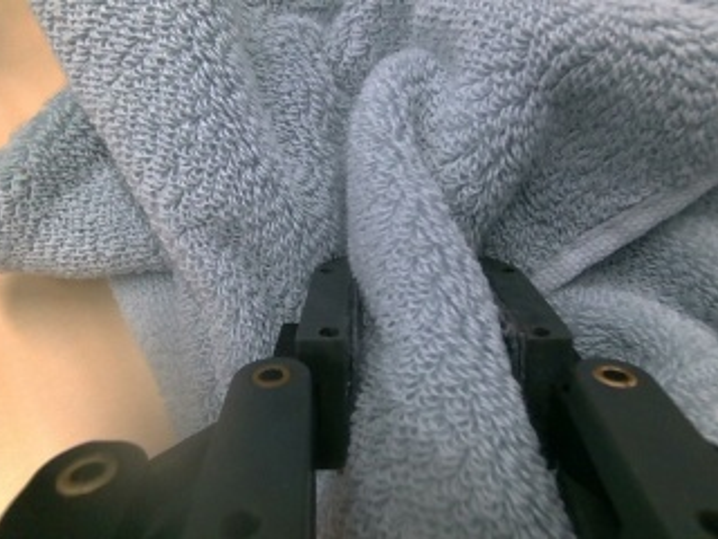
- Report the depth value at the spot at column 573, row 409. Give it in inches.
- around 2.9 in
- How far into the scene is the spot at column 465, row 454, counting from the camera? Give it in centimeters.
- around 7.7 cm
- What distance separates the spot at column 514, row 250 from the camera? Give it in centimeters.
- around 14.4 cm
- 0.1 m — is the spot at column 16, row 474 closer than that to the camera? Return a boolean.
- false
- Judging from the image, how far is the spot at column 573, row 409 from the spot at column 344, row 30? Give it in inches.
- around 5.7 in
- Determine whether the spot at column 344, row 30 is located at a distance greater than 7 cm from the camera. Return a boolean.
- true
